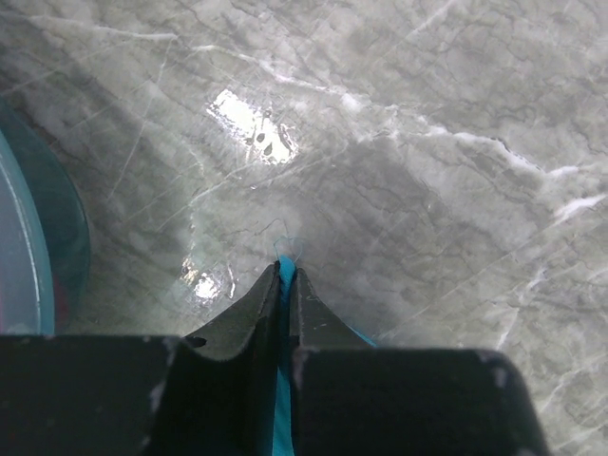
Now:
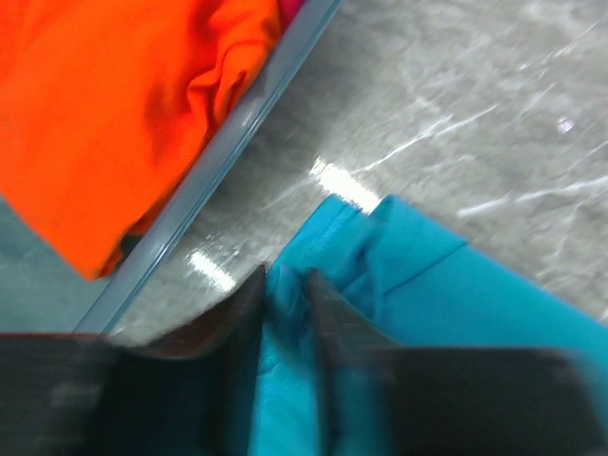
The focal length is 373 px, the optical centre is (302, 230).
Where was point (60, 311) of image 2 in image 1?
out of view
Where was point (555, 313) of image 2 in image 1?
out of view
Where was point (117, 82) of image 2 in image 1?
out of view
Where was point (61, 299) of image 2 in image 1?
out of view
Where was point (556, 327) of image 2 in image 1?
out of view
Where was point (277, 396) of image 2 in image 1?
out of view
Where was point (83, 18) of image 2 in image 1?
out of view
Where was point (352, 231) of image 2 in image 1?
out of view
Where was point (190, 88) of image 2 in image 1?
out of view
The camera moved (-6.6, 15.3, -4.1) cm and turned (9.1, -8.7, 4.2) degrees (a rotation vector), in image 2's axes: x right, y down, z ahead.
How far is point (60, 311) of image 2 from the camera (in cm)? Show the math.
In image 1: out of view, so can't triangulate
Depth ~ 22.0 cm
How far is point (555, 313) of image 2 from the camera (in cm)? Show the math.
In image 1: out of view, so can't triangulate
Depth ~ 17.3 cm
